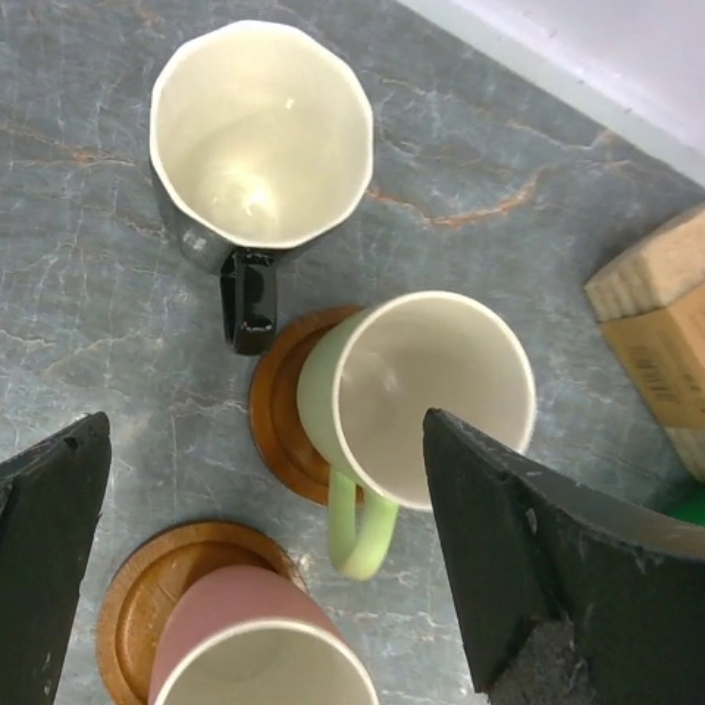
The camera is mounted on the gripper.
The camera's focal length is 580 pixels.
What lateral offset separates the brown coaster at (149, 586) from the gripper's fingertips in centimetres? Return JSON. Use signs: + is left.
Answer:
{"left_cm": 6}
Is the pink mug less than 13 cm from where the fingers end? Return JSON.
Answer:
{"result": false}
